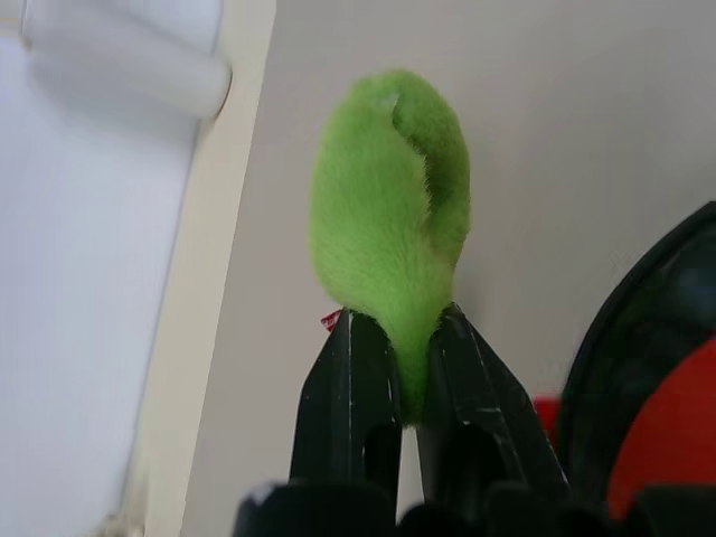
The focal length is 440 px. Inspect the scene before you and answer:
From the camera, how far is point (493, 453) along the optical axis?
0.197ft

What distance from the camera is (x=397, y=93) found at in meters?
0.084

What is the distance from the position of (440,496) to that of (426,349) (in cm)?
2.2

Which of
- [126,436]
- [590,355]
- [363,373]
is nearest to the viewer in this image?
[363,373]

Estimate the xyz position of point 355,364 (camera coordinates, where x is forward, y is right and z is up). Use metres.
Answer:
(0.067, 0.000, -0.014)

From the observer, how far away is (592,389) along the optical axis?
0.364 feet

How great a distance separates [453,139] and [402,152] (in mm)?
17

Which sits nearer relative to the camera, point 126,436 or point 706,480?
point 706,480

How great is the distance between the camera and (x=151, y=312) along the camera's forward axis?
1.873 feet

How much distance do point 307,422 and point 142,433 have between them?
54.5 centimetres

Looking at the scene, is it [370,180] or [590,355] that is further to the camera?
[590,355]

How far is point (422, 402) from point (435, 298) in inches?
0.68

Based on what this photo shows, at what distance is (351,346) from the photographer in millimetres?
69

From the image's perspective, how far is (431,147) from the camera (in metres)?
0.084

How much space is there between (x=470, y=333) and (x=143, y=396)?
22.71 inches

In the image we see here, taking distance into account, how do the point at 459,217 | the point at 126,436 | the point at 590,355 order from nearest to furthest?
the point at 459,217 → the point at 590,355 → the point at 126,436

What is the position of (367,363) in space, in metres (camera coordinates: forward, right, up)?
(0.067, 0.001, -0.014)

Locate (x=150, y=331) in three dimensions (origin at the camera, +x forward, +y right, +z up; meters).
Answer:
(0.572, -0.270, -0.079)

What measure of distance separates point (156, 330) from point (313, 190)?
553 millimetres

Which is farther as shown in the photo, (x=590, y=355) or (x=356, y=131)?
(x=590, y=355)

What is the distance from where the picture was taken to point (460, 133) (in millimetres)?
91

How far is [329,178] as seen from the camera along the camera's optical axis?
7.9cm

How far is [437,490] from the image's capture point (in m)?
0.067
